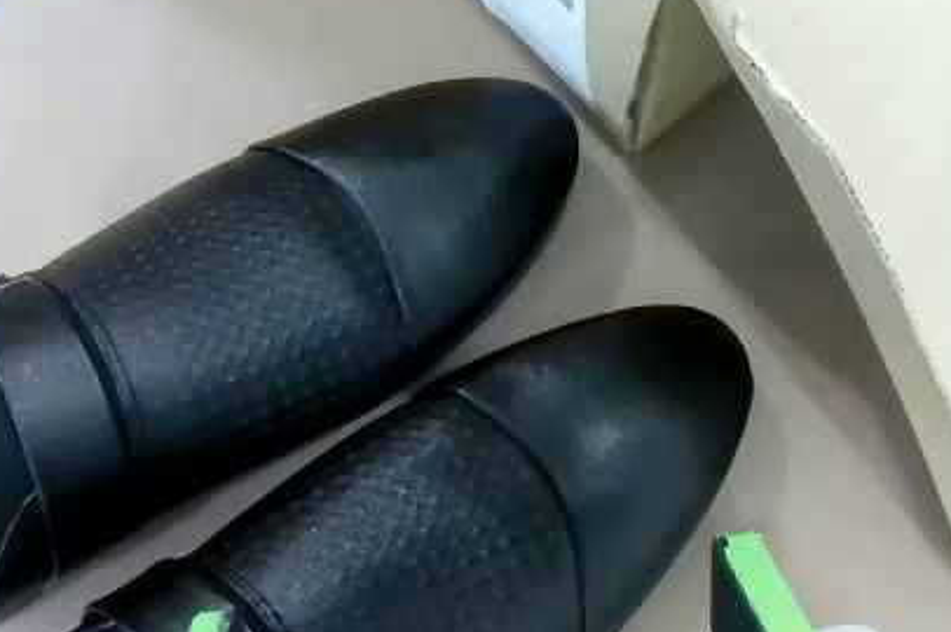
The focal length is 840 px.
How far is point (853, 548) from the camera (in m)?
0.227
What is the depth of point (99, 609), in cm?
17.9
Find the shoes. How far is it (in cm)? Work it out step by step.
Pixel: (256, 310)
Opposite edges: (86, 241), (221, 483)
Apparent span = sqrt((221 - 86)^2 + (483 - 241)^2) = 277 px
Actual span ≈ 7.2 cm
Depth = focal length * actual span / apparent span = 840 * 7.2 / 277 = 21.8 cm
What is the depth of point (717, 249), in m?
0.243
